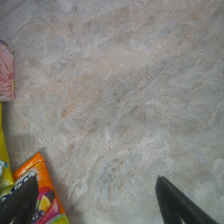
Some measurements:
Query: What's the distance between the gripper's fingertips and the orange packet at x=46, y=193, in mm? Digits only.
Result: 132
